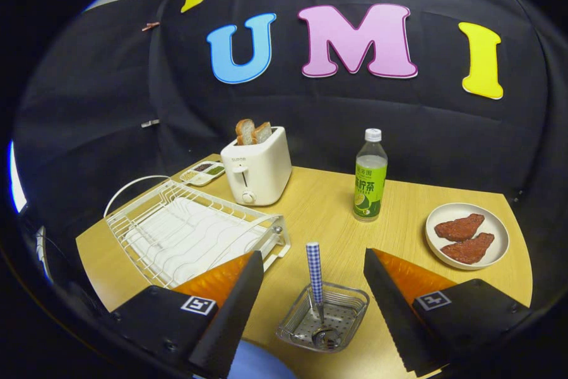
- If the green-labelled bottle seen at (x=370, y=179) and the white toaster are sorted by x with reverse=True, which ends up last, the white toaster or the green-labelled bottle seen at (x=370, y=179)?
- the white toaster
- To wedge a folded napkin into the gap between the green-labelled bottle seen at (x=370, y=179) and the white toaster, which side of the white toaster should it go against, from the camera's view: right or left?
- right
